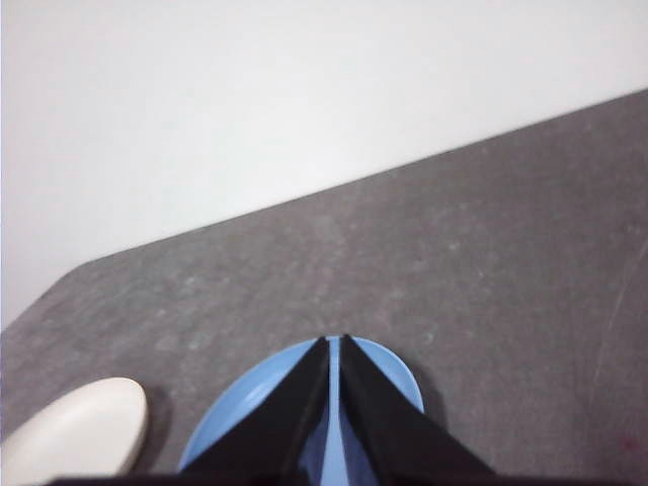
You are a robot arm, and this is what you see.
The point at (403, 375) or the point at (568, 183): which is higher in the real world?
The point at (403, 375)
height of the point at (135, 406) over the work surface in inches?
~0.6 inches
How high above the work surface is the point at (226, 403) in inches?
~0.8 inches
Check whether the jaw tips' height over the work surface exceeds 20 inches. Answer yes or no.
No
